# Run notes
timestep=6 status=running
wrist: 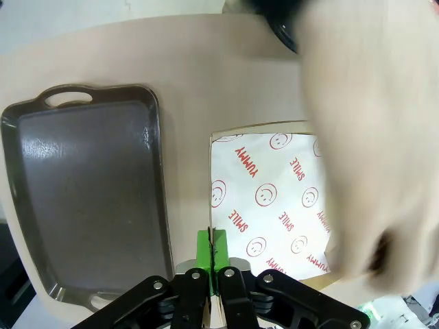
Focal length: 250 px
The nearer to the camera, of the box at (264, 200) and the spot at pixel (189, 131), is the box at (264, 200).
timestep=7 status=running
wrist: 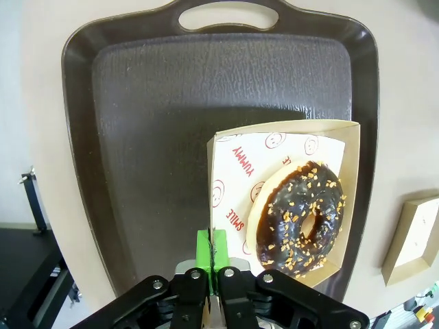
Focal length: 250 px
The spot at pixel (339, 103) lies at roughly 22 centimetres from the camera.
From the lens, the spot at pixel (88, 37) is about 17 centimetres away.
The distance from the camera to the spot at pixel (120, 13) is 18 centimetres.
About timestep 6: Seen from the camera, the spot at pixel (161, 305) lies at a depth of 9 centimetres.
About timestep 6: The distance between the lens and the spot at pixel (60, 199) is 36 centimetres.
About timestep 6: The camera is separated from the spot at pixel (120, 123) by 34 centimetres.
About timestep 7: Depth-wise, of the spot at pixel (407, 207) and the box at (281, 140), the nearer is the box at (281, 140).
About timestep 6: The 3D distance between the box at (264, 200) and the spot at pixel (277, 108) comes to 23 centimetres.
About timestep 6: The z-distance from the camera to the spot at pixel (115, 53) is 31 centimetres.
